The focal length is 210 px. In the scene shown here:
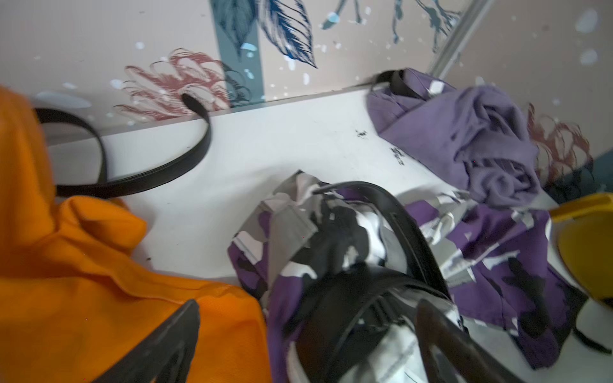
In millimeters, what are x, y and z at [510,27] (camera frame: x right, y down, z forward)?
(497, -362, 520)

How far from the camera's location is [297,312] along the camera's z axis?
0.171 m

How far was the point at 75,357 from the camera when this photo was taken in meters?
0.193

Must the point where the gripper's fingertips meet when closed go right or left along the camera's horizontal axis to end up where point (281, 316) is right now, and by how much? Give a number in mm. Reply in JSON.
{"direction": "left", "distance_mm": 19}

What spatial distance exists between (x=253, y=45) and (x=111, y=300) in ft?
1.512

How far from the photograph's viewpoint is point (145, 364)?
0.064 metres

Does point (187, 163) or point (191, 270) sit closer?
point (191, 270)

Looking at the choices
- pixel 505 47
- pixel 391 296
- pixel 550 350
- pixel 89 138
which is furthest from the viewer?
pixel 505 47

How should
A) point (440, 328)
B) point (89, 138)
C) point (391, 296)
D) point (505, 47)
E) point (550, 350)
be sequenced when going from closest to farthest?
point (440, 328) < point (391, 296) < point (550, 350) < point (89, 138) < point (505, 47)

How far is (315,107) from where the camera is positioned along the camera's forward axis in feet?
1.759

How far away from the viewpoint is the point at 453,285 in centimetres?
32.2

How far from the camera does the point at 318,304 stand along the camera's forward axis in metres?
0.164

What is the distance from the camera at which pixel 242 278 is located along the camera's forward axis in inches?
11.52

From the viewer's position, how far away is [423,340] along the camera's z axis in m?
0.088

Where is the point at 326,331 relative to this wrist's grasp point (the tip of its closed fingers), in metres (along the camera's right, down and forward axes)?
(0.014, 0.040, 0.049)

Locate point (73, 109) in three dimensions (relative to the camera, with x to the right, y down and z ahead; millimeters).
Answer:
(-433, -136, 401)

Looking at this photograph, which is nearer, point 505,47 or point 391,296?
point 391,296

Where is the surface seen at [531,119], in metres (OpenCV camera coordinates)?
(0.553, -0.156, 0.525)

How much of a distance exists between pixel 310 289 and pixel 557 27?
0.706 metres

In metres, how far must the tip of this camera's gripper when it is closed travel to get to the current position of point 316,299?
0.080

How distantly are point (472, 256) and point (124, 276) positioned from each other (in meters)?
0.486

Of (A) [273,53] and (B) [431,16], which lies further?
(B) [431,16]

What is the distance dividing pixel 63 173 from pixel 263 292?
0.392 metres

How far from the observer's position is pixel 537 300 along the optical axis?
32.6 cm

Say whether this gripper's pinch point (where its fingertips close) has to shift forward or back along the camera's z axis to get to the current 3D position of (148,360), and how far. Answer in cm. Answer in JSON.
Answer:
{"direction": "back", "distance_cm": 3.0}

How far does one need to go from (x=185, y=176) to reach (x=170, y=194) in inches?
1.60

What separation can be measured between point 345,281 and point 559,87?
657 mm
